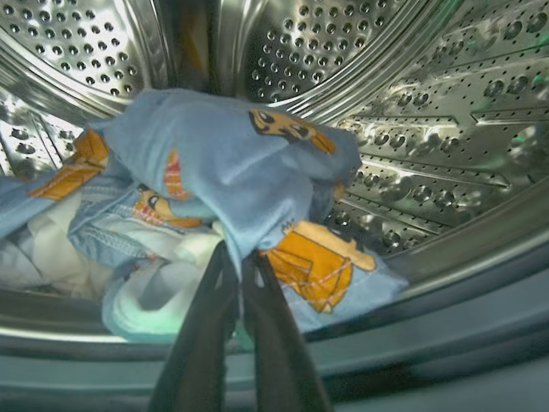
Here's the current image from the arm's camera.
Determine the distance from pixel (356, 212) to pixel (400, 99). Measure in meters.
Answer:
0.126
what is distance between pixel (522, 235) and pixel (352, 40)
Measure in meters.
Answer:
0.289
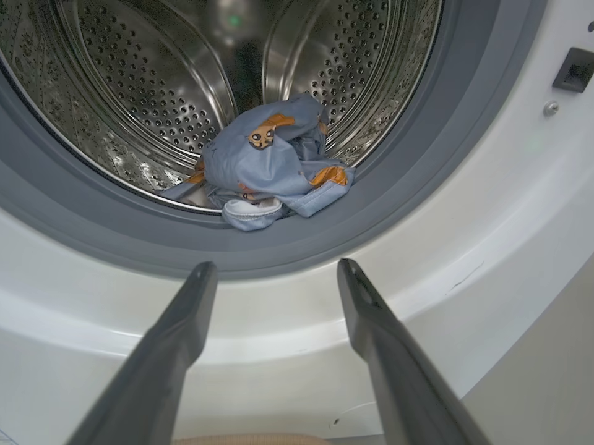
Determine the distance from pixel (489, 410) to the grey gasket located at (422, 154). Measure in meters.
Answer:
0.505
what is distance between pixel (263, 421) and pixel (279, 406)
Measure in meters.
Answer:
0.044
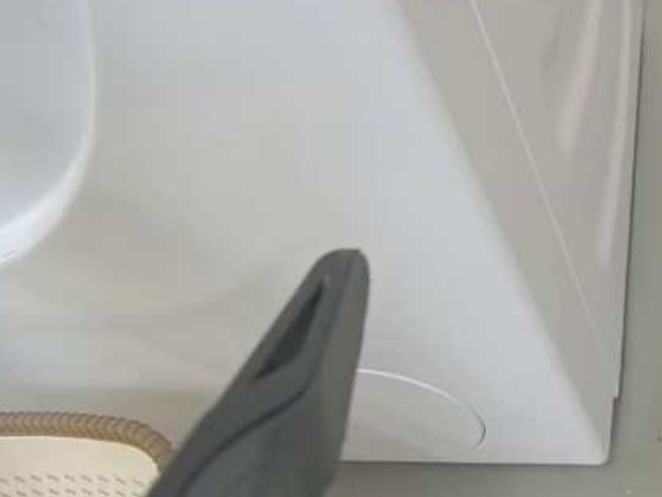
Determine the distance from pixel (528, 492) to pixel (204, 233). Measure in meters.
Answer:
0.234
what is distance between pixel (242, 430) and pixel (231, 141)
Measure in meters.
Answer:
0.179
